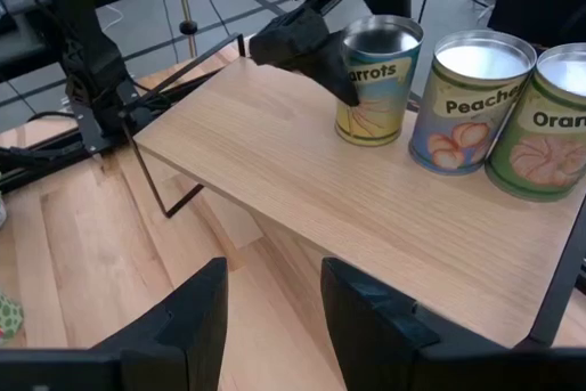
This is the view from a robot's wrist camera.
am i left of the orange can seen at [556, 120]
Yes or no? Yes
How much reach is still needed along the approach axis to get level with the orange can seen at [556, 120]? ~0.156 m
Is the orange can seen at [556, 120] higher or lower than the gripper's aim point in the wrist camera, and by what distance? Up 0.024 m
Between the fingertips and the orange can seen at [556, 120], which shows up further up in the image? The orange can seen at [556, 120]
